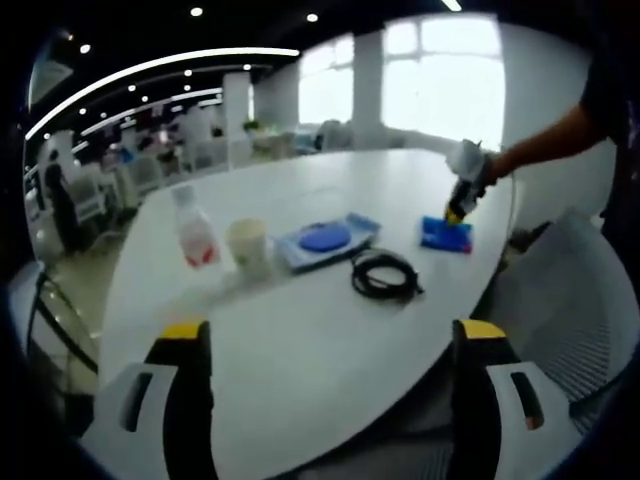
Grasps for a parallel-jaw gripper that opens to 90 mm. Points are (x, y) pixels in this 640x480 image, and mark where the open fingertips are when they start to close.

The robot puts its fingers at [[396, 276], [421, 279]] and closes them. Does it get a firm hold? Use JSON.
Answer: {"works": true}

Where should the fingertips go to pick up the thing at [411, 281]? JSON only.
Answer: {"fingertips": [[382, 271], [424, 273]]}

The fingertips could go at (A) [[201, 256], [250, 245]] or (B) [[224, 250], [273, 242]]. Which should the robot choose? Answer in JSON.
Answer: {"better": "B", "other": "finger_hits_object"}

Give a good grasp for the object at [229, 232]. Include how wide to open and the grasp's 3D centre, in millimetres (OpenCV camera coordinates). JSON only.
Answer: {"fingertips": [[223, 251], [273, 239]], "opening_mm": 87, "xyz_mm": [-132, 18, 334]}

